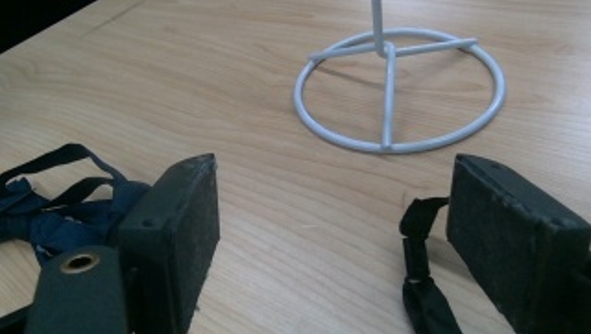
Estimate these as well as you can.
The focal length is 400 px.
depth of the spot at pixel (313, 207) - 0.212m
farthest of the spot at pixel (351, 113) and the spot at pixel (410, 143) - The spot at pixel (351, 113)
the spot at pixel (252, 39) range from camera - 0.354m
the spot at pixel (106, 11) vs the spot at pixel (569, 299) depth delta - 0.398m
